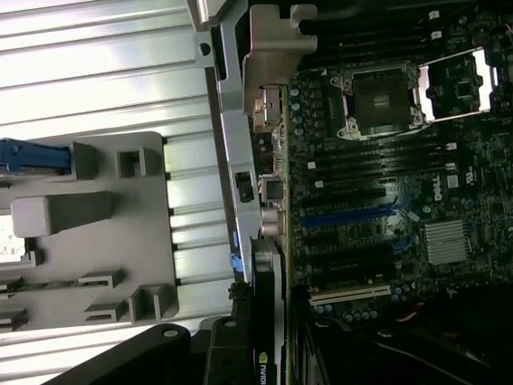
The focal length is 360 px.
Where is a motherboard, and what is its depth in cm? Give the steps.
Position in the image: (399, 152)
Edges: (387, 60), (411, 301)
Span in pixels = √((411 − 387)² + (301 − 60)²) = 242 px
True span ≈ 25.9 cm
Distance = focal length × true span / span in pixels = 360 × 25.9 / 242 = 38.5 cm
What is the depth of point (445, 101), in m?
0.379
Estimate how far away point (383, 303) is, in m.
0.381
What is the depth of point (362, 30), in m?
0.372
